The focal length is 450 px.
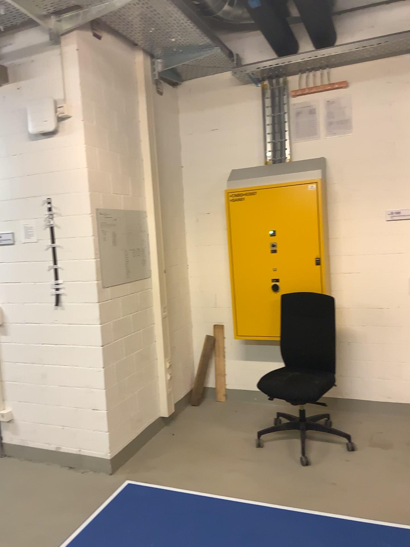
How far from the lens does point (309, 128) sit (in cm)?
384

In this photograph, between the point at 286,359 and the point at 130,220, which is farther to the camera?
the point at 286,359

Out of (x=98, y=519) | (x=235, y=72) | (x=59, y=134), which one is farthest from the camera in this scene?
(x=235, y=72)

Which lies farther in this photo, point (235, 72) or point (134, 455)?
point (235, 72)

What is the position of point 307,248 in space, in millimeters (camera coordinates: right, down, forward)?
(828, -157, 3637)

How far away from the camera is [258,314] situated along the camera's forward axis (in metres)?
3.84

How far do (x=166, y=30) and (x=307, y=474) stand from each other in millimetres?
3140

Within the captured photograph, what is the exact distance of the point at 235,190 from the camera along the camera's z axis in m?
3.83

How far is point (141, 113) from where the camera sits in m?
3.50

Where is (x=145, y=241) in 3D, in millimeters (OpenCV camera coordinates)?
(-463, -205, 3572)

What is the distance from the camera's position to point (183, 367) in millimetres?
4266

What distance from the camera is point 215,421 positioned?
3.87 metres

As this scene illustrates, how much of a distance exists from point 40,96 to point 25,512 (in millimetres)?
2624

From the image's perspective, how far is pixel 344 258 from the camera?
383 cm

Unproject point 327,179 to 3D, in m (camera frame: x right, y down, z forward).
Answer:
(1.03, -0.74, 3.81)

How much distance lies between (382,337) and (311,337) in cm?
69

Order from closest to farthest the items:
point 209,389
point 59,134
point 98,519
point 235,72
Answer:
point 98,519 → point 59,134 → point 235,72 → point 209,389

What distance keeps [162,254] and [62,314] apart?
43.2 inches

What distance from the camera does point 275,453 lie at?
3.27 m

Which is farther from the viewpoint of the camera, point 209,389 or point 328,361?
point 209,389

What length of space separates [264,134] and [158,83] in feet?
3.30

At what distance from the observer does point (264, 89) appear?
12.9 ft

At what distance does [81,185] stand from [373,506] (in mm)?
2606
